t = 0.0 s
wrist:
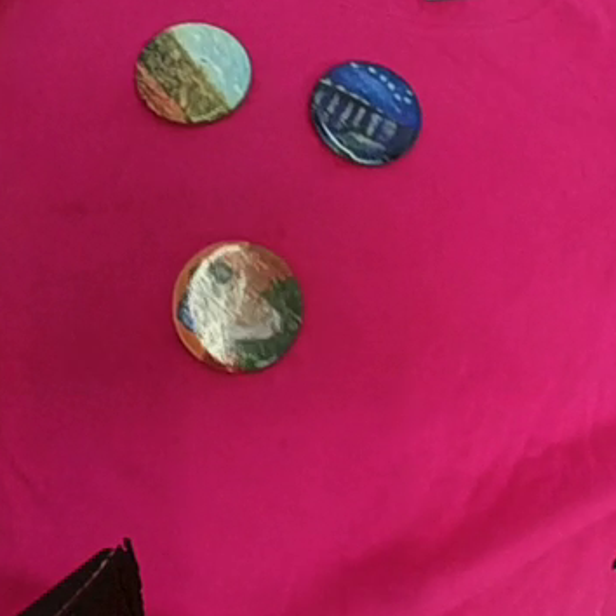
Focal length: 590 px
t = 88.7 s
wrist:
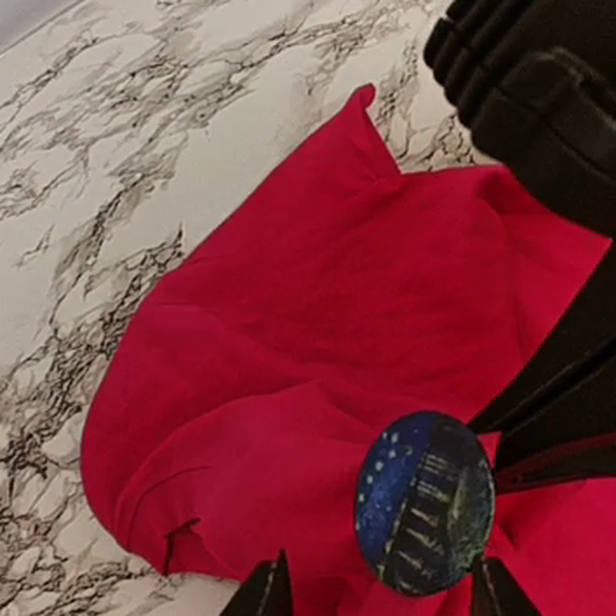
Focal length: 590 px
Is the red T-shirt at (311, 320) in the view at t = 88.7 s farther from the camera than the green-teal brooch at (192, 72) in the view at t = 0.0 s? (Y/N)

Y

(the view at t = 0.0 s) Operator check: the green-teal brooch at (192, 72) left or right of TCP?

left

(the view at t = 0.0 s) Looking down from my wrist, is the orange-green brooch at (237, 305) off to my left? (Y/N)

Y

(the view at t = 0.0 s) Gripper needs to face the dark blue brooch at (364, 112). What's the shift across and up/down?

left: 0.5 cm, up: 5.5 cm

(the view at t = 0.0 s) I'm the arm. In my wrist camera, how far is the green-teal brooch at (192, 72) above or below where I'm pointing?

up: 7.4 cm

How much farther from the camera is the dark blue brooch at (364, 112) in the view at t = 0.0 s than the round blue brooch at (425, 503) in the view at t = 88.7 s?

9.0 cm

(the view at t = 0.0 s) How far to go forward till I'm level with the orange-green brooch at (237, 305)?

approx. 10.7 cm

